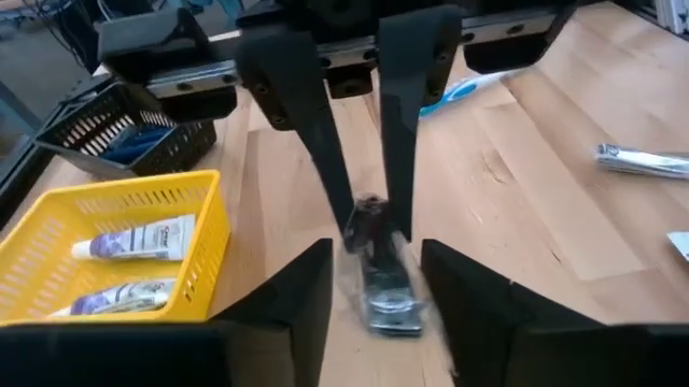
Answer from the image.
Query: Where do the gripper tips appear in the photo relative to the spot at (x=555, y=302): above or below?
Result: In the photo, the gripper tips are above the spot at (x=555, y=302).
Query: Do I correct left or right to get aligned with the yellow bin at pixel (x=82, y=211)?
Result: I'd say left.
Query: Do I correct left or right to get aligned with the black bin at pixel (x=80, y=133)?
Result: I'd say left.
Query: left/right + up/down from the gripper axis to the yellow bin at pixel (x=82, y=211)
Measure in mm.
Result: The gripper should go 229 millimeters left and 53 millimeters down.
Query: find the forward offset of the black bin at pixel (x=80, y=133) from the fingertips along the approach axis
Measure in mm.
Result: I'd say 278 millimeters.
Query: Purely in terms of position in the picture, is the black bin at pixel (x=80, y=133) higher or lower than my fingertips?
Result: In the picture, the black bin at pixel (x=80, y=133) appears higher than the fingertips.
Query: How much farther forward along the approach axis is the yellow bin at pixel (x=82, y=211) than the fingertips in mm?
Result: 165 millimeters along the approach axis.
